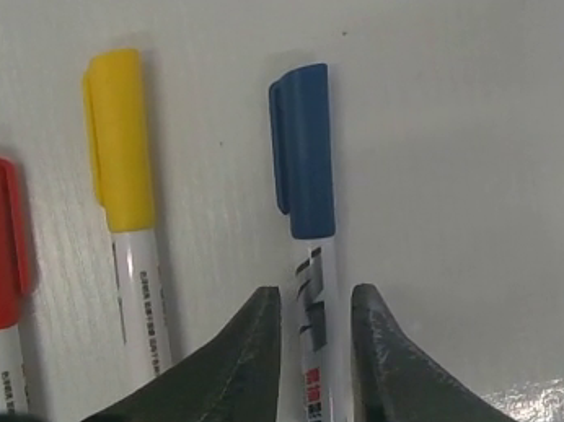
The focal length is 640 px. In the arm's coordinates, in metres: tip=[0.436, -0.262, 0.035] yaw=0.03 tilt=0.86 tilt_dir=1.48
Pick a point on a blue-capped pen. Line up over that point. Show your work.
Blue-capped pen: at (320, 406)
Spot straight below the gripper: (314, 293)
Offset right in the picture ≈ 0.002 m
Offset up in the picture ≈ -0.029 m
Picture right, in the arm's axes = (cos(yaw), sin(yaw)) = (cos(0.03), sin(0.03)) = (1.000, 0.030)
Picture up, in the arm's axes = (-sin(yaw), cos(yaw)) = (-0.030, 1.000)
Move = offset right × picture right + offset up × picture up = 0.002 × (1.000, 0.030) + (-0.029) × (-0.030, 1.000) = (0.003, -0.029) m
Target = tip + move = (0.436, -0.262) + (0.003, -0.029) = (0.439, -0.291) m
Length of the move = √(0.003² + (-0.029)²) = 0.029 m
Already lined up (within 0.02 m)? 0.029 ≥ 0.02, so no
